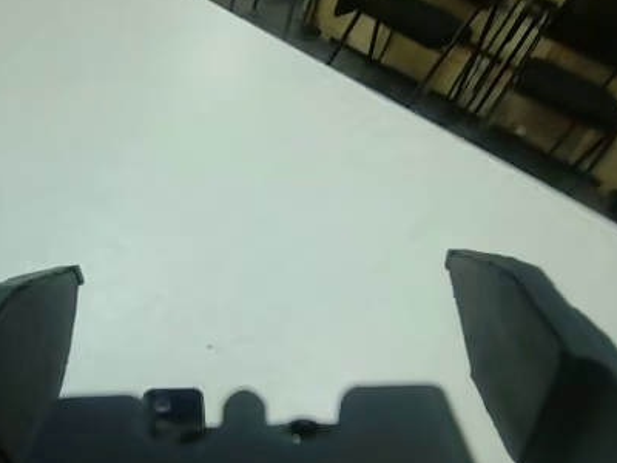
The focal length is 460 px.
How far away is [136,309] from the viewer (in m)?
0.240

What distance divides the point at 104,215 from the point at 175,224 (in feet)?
0.147

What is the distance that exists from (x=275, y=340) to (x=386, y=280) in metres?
0.102

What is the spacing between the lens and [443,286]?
13.19 inches

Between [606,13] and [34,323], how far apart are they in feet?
7.266

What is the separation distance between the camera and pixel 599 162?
6.774ft

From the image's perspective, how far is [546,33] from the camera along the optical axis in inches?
76.23

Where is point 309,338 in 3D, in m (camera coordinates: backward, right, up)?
(-0.263, 0.001, -0.062)

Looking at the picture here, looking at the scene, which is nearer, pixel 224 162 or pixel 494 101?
pixel 224 162

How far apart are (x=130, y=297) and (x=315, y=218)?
15.4 centimetres

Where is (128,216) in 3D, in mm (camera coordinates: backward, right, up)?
(-289, -116, 10)

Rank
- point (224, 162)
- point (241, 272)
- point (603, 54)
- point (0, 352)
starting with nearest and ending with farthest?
point (0, 352) < point (241, 272) < point (224, 162) < point (603, 54)

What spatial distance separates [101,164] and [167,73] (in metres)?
0.158

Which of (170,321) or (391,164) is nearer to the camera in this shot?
(170,321)

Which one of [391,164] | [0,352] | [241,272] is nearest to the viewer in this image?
[0,352]

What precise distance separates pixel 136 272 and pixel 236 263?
0.206ft

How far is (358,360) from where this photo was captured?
263 mm

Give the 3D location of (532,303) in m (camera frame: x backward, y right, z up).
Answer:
(-0.087, 0.040, -0.013)

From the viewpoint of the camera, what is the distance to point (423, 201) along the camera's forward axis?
41.1 centimetres

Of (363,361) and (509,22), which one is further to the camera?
(509,22)

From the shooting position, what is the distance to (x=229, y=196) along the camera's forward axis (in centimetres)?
33.5

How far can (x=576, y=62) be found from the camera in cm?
196.5

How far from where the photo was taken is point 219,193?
335mm
